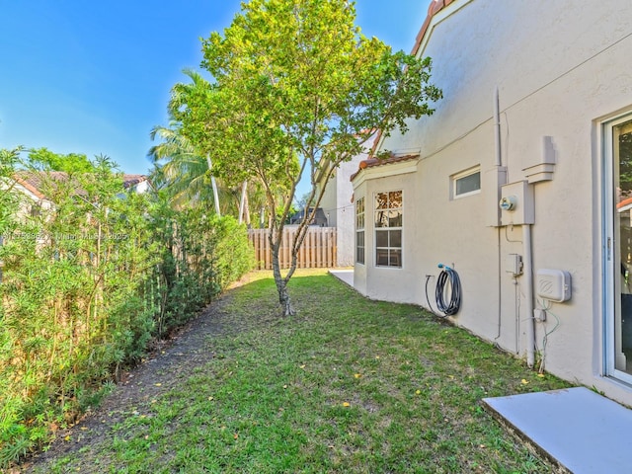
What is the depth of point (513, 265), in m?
3.912
